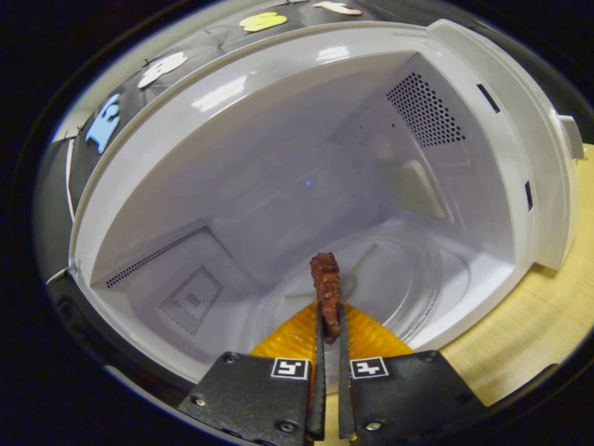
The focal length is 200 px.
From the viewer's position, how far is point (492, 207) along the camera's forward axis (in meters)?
0.085

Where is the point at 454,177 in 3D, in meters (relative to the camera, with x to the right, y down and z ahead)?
(0.115, -0.040, 0.110)

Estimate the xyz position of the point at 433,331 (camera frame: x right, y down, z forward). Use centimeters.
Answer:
(8.7, 8.2, 8.9)

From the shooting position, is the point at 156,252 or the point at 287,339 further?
the point at 156,252

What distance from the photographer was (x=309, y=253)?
1.067 ft

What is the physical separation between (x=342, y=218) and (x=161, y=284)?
10.99 inches

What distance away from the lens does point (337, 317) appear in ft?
0.380

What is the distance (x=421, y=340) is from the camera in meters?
0.089

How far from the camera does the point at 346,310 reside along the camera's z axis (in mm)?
125

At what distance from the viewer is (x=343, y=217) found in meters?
0.315

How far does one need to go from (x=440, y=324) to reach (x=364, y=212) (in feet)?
0.805

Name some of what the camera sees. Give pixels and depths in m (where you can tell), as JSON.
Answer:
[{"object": "food", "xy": [327, 292], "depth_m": 0.137}, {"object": "turntable", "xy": [385, 279]}, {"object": "microwave", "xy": [248, 142]}]

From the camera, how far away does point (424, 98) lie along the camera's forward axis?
84mm

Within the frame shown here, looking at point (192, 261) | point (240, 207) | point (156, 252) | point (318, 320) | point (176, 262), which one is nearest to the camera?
point (318, 320)

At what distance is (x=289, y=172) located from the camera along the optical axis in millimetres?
296

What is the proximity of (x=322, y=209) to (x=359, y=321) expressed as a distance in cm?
22.7

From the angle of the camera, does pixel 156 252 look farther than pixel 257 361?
Yes
